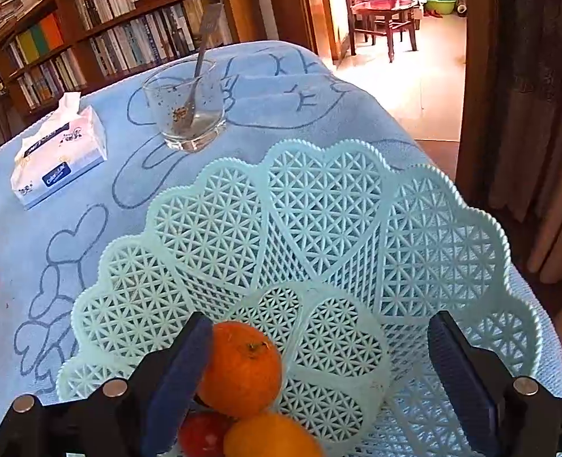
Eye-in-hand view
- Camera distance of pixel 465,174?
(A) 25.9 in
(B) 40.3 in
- A
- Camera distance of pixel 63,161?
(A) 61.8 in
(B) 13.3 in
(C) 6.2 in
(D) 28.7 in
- B
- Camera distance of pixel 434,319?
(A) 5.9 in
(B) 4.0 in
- B
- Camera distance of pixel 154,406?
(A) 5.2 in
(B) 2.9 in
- B
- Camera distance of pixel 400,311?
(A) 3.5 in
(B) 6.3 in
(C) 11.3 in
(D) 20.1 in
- B
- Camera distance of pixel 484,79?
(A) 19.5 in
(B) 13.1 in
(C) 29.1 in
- A
